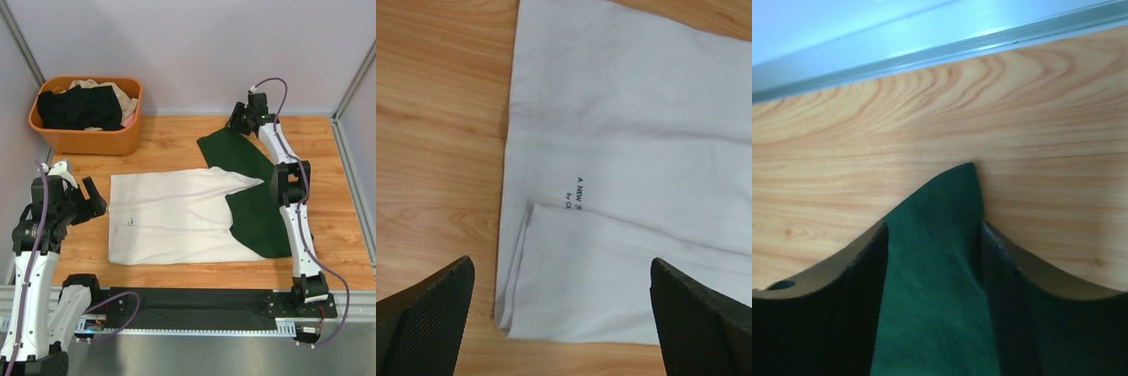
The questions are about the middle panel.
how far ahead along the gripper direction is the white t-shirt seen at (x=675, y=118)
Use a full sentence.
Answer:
The approach depth from the fingertips to the white t-shirt seen at (x=675, y=118) is about 24.9 cm.
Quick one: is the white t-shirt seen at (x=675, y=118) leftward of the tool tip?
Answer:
No.
